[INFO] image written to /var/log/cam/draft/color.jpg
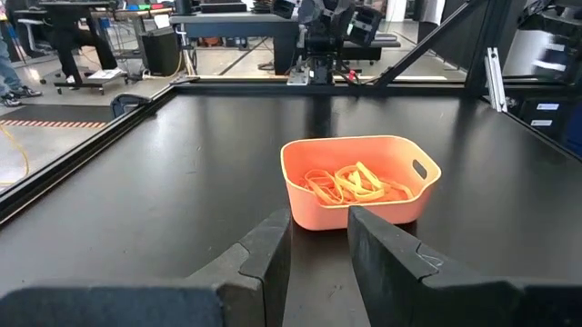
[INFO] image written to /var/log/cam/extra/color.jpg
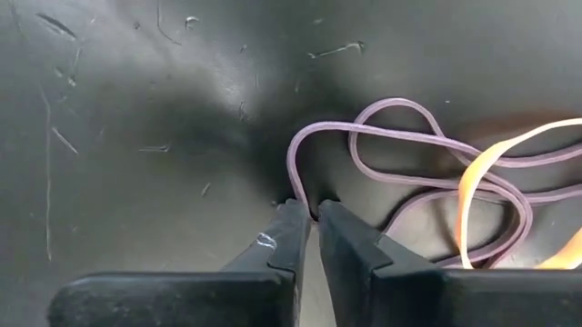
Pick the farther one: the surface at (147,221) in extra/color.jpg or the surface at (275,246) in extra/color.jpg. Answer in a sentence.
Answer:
That's the surface at (147,221) in extra/color.jpg.
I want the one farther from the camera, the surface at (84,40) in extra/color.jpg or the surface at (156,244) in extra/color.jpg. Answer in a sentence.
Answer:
The more distant is the surface at (156,244) in extra/color.jpg.
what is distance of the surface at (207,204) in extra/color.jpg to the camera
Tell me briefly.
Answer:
Roughly 9.4 centimetres from the viewpoint.
